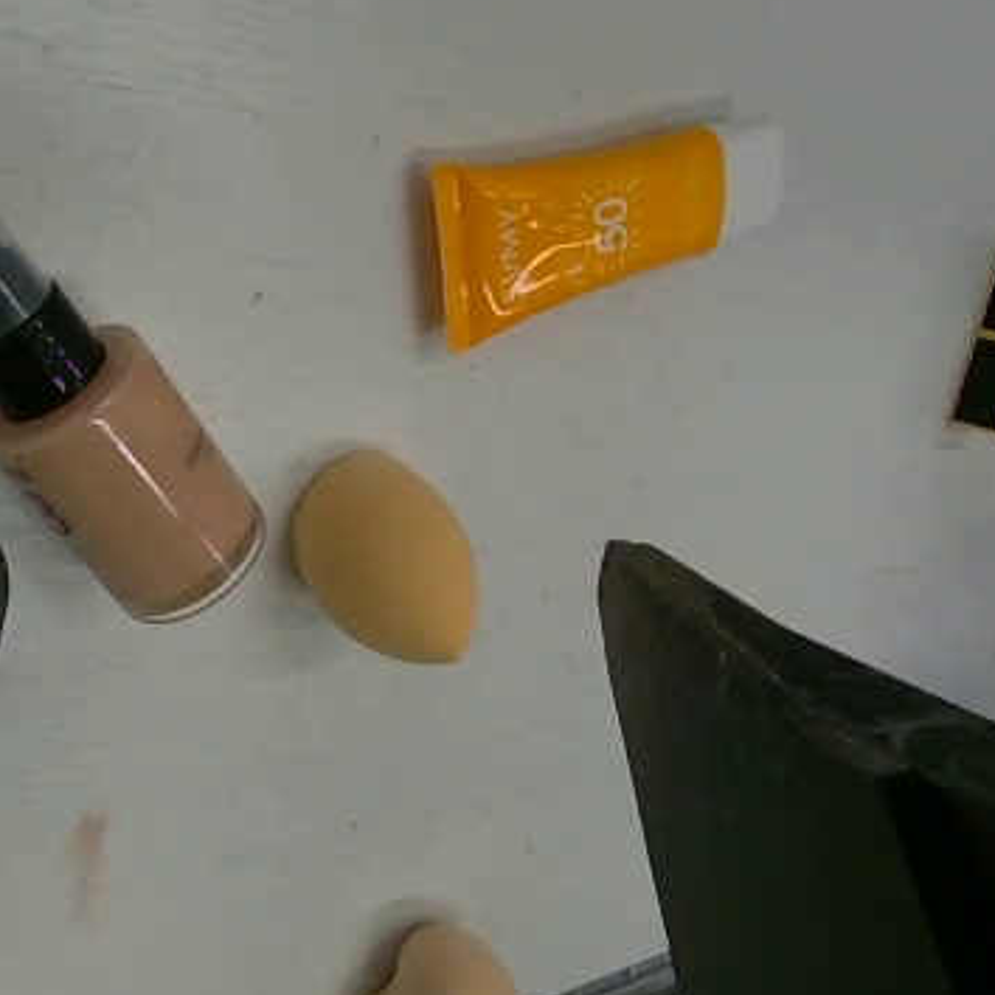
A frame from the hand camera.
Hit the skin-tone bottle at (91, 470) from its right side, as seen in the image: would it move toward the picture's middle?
no
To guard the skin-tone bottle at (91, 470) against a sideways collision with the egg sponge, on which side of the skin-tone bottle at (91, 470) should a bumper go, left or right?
right
